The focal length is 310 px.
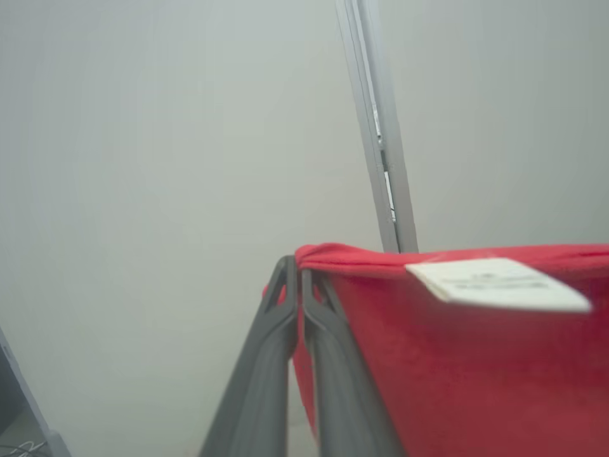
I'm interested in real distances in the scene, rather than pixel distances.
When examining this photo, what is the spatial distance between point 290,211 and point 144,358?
0.51m

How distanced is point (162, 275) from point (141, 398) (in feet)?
1.13

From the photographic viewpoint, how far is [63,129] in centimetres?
63.5

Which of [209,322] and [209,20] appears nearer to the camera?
[209,20]

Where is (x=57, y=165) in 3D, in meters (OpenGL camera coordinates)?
(-0.521, 0.133, -0.649)

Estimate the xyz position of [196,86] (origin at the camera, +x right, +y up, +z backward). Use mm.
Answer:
(-210, 276, -616)

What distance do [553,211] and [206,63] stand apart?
2.539ft

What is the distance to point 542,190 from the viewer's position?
2.125ft

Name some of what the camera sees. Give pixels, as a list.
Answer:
- red hem [470,355]

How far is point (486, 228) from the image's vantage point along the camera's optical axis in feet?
2.18

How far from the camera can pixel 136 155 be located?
64.3 centimetres

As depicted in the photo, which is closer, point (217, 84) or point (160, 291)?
point (217, 84)

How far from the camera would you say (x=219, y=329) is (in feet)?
2.34

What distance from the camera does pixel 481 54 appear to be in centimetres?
60.2

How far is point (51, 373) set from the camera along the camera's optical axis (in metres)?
0.75

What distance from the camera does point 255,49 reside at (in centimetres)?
60.1

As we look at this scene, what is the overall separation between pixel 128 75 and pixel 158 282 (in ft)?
1.41
